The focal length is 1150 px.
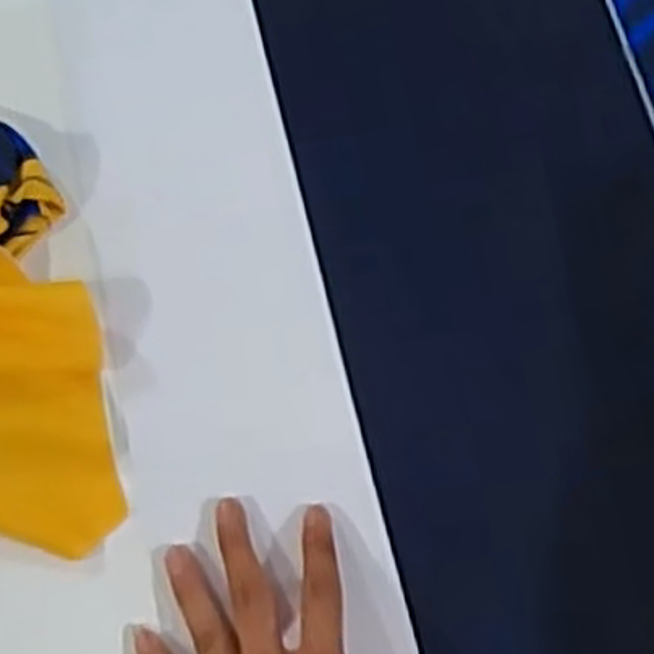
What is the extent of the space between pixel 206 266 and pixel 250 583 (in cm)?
16.5

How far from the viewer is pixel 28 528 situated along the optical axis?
57.6 centimetres

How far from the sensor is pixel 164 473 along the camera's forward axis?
59.0cm

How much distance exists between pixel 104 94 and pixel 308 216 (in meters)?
0.139

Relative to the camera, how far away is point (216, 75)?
0.643 metres

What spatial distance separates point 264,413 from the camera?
59.7 centimetres

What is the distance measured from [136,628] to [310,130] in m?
0.271

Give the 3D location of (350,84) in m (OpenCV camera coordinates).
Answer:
(0.013, -0.137, 0.640)

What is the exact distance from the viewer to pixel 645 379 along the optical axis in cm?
60.1

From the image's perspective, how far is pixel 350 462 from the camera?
588mm

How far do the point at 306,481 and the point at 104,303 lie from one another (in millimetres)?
141

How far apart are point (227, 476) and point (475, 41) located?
0.280m

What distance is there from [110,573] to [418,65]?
319mm

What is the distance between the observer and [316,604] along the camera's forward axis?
537mm

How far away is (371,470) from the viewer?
0.586m

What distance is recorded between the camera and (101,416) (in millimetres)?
589

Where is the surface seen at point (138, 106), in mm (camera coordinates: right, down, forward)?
(-107, -126, 640)

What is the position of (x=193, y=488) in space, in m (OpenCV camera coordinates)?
(-0.067, 0.079, 0.589)
